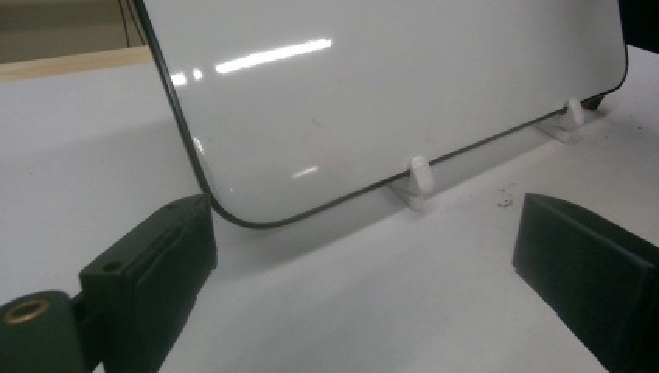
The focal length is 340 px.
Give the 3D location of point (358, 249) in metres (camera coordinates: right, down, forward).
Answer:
(0.016, 0.036, 0.195)

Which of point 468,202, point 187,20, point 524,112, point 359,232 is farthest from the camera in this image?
point 524,112

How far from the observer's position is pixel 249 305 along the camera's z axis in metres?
0.17

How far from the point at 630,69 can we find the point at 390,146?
41.5 centimetres

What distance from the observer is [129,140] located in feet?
0.81

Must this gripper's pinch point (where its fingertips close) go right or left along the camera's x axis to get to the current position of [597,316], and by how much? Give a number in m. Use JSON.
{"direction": "right", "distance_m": 0.046}

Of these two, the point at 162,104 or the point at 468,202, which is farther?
the point at 162,104

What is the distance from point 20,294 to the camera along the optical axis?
16.2 centimetres

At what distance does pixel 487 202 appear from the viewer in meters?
0.23

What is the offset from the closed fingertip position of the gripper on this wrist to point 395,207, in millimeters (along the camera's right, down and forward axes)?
(33, 6, 106)

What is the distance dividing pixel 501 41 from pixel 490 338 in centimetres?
19.7

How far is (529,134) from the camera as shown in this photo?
0.957 feet

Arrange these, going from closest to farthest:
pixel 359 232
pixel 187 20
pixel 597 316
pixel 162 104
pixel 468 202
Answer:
pixel 597 316
pixel 187 20
pixel 359 232
pixel 468 202
pixel 162 104

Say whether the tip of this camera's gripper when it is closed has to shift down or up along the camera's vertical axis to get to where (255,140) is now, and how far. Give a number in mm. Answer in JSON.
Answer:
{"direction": "up", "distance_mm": 30}

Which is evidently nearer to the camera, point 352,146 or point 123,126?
point 352,146

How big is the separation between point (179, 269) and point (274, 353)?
9.6cm

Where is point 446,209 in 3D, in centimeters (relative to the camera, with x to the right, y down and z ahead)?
(7.7, 1.5, 22.2)

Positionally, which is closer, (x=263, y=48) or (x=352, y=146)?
(x=263, y=48)

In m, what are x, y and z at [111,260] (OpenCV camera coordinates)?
(-0.041, 0.014, 0.063)

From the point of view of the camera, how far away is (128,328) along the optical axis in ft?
0.20

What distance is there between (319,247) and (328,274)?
1.7cm

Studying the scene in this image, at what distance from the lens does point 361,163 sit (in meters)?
0.19

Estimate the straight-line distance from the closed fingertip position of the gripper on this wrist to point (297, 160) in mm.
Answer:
69

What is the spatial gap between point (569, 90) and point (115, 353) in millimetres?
337

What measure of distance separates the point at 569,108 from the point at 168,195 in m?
0.31

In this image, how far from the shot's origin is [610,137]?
0.30 meters

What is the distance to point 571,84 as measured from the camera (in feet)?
0.90
